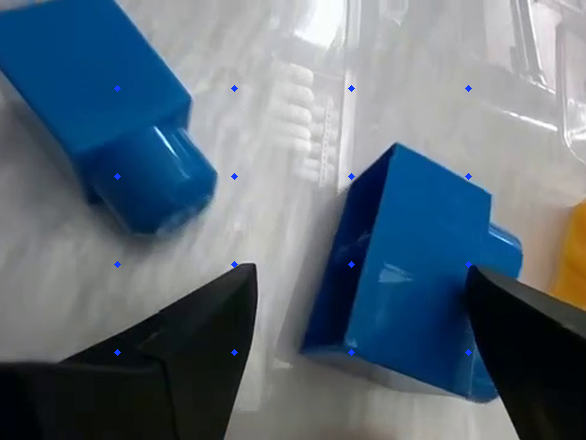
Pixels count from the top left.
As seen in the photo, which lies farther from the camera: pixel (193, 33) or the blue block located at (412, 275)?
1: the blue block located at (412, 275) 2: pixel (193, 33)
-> 2: pixel (193, 33)
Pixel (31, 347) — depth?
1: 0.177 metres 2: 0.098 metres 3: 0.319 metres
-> 2: 0.098 metres
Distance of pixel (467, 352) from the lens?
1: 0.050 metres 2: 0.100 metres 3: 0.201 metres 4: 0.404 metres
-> 2: 0.100 metres
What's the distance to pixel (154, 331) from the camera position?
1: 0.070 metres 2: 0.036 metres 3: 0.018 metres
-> 1: 0.070 metres
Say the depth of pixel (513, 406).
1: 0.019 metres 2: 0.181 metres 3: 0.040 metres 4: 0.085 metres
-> 4: 0.085 metres
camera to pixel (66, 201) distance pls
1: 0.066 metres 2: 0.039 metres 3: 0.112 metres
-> 3: 0.112 metres
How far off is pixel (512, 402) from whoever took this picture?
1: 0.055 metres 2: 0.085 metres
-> 2: 0.085 metres
